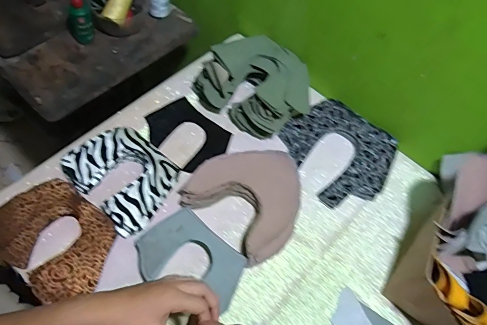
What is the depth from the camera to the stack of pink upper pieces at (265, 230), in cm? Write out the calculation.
Edges: (200, 165), (286, 244)
True size across the view ≈ 18.9 cm
Size in pixels = sqrt((286 - 200)^2 + (244 - 165)^2) = 117 px
Focal length ≈ 370 px
Distance = focal length * true size / size in pixels = 370 * 18.9 / 117 = 59.8 cm
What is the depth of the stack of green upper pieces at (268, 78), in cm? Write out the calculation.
Edges: (210, 49), (309, 108)
True size across the view ≈ 21.4 cm
Size in pixels = sqrt((309 - 210)^2 + (108 - 49)^2) = 115 px
Distance = focal length * true size / size in pixels = 370 * 21.4 / 115 = 68.9 cm
